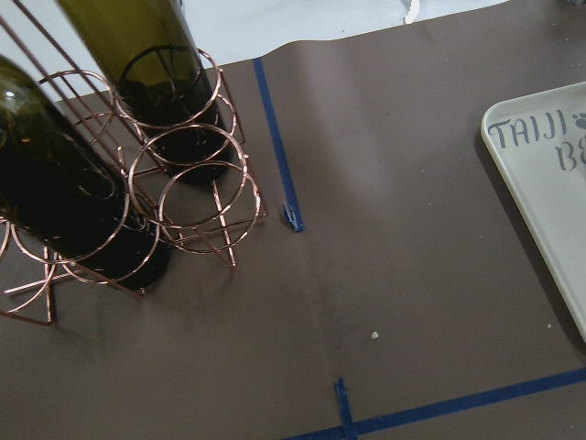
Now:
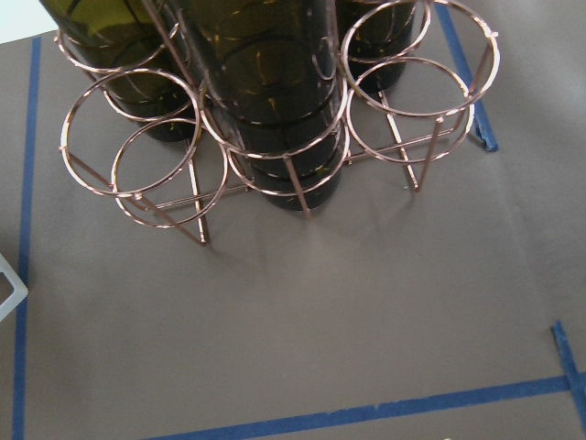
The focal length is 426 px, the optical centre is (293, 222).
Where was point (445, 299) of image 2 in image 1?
[251, 363]
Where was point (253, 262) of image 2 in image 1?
[92, 338]
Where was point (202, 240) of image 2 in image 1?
[49, 320]
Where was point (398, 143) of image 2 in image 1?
[222, 227]
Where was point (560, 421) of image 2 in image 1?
out of view
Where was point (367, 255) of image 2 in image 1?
[190, 327]
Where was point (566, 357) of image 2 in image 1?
[344, 409]
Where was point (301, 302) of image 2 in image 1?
[131, 372]
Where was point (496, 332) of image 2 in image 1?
[290, 390]
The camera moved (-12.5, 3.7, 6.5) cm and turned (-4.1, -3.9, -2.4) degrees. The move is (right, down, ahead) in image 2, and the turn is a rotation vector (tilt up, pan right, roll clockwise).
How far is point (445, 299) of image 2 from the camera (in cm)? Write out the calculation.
Match in image 1: (251, 363)
Lens distortion: small
Without the rotation = (251, 363) rotated by (4.1, 3.9, 2.4) degrees = (276, 328)
Shift in x = 276 - 445 = -169 px
Pixels from centre = 276 - 293 = -17 px
Depth = (focal length · move right - pixels from centre · move ahead) / shift = (426 · (-12.5) - (-17) · 6.5) / (-169) = (-5325 - (-110.5)) / (-169) = -5214.5 / (-169) = 30.9 cm
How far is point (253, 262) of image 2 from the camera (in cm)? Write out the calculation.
Match in image 1: (92, 338)
Lens distortion: small
Without the rotation = (92, 338) rotated by (4.1, 3.9, 2.4) degrees = (125, 295)
Shift in x = 125 - 253 = -128 px
Pixels from centre = 125 - 293 = -168 px
Depth = (focal length · move right - pixels from centre · move ahead) / shift = (426 · (-12.5) - (-168) · 6.5) / (-128) = (-5325 - (-1092)) / (-128) = -4233 / (-128) = 33.1 cm
